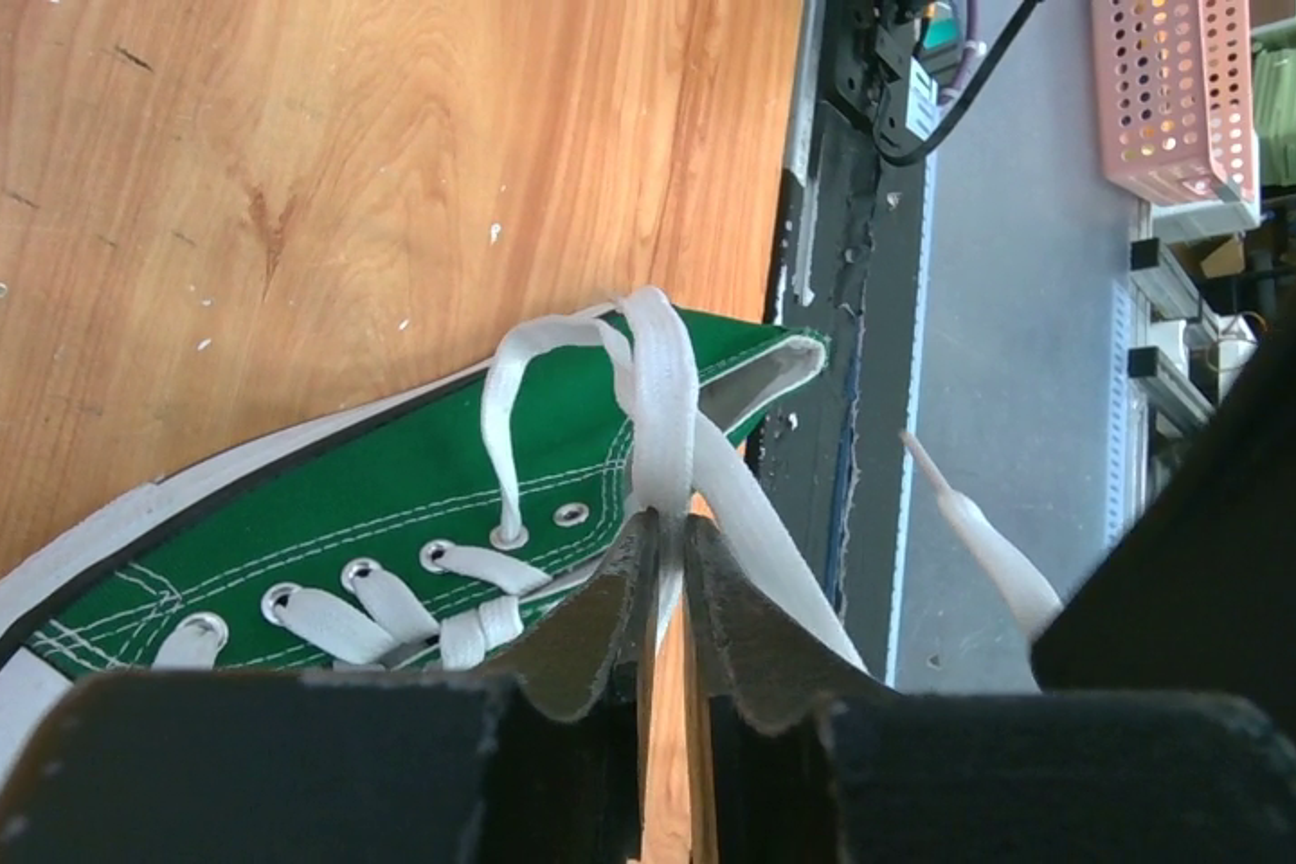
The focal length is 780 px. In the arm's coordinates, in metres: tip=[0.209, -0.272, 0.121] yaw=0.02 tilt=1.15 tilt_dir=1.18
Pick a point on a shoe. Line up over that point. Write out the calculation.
Shoe: pixel (353, 548)
Spot straight below the gripper: (506, 524)
Gap right in the image ≈ -0.033 m
Gap up in the image ≈ -0.006 m
Image right, in the arm's axes = (cos(yaw), sin(yaw)) = (cos(0.02), sin(0.02)) = (1.000, 0.020)
Image up, in the arm's axes = (-sin(yaw), cos(yaw)) = (-0.020, 1.000)
Move = gap right × image right + gap up × image up = -0.033 × (1.000, 0.020) + (-0.006) × (-0.020, 1.000) = (-0.033, -0.007) m
Target = tip + move = (0.209, -0.272) + (-0.033, -0.007) = (0.176, -0.279) m
Distance to move = √((-0.033)² + (-0.007)²) = 0.034 m
Lined up before moving (within 0.02 m)? 0.034 ≥ 0.02, so no
